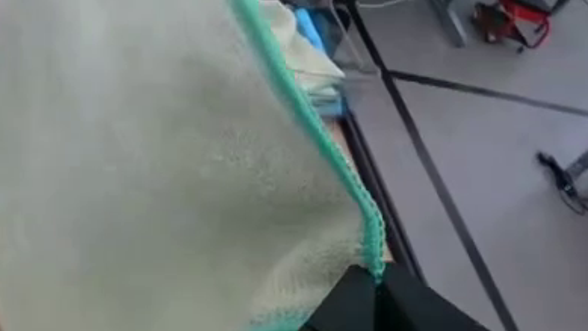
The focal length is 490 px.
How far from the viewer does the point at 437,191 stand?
83.24 inches

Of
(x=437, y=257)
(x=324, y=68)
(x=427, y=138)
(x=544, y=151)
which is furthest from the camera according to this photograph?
(x=544, y=151)

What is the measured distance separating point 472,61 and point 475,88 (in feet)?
0.929

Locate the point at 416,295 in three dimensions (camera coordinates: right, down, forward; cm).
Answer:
(2.2, 2.3, 8.4)

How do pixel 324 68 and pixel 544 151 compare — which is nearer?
pixel 324 68

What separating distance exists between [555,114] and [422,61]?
3.374ft

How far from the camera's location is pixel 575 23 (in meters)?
4.353

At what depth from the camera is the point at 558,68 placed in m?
3.554

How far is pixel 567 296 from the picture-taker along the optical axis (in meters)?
1.998

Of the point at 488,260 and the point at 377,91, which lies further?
the point at 377,91

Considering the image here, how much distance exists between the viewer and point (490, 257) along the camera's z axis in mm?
1959

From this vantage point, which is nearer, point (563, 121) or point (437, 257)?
point (437, 257)

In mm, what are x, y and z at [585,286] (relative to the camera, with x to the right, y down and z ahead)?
(1319, 544, 2089)

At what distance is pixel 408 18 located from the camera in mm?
3086

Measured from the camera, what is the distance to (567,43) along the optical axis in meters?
3.965

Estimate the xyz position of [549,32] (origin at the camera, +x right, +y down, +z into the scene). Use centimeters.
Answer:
(191.0, -99.3, 359.7)

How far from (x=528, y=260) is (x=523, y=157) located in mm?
734

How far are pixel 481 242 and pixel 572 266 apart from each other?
526 mm

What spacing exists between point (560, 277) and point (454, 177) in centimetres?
63.8

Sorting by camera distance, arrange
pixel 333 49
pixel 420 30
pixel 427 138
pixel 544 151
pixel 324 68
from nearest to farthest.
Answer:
pixel 324 68 < pixel 333 49 < pixel 427 138 < pixel 544 151 < pixel 420 30

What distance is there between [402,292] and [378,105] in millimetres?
2326

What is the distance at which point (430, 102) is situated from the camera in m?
2.557

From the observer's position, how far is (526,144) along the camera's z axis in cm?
269.0
